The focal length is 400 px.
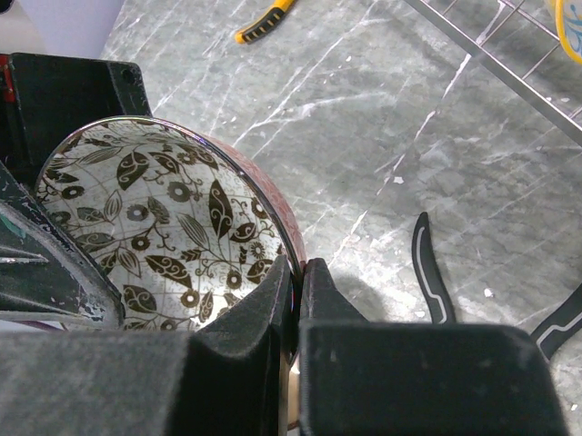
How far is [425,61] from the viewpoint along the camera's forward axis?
0.322 metres

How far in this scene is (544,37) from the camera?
0.895 feet

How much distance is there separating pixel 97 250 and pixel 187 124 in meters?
0.327

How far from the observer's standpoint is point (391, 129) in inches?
13.12

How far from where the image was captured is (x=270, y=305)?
9.5 cm

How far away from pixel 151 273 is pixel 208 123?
11.98 inches

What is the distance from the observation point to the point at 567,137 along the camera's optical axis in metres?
0.258

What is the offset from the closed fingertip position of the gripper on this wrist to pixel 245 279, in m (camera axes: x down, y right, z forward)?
(0.011, -0.026, 0.038)

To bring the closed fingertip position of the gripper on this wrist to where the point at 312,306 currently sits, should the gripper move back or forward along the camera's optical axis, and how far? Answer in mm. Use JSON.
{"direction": "back", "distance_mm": 56}

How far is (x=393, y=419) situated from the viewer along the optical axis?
0.029m

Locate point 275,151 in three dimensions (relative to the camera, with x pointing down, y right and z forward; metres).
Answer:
(-0.068, -0.015, 0.402)

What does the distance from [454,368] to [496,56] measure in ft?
1.071

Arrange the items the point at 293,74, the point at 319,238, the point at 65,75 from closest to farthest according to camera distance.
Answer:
the point at 65,75
the point at 319,238
the point at 293,74

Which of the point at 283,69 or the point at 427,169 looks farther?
the point at 283,69

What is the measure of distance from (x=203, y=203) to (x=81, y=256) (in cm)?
5.5

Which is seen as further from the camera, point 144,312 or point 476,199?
point 476,199

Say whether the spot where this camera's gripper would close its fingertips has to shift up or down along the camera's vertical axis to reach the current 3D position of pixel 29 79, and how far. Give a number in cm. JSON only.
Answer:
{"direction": "up", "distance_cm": 8.1}

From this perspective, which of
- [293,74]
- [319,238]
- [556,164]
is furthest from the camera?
[293,74]

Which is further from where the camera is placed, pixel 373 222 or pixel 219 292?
pixel 373 222

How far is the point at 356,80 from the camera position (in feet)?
1.174

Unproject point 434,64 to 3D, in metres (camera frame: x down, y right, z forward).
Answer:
(-0.128, 0.119, 0.318)

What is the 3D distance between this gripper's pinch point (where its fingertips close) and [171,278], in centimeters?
7.7

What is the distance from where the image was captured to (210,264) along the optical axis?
7.56 inches

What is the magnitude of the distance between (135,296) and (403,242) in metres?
0.209

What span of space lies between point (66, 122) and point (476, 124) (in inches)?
10.68

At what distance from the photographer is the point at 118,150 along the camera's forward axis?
0.159m

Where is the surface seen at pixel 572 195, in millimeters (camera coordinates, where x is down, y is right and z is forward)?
(-15, 191, 253)
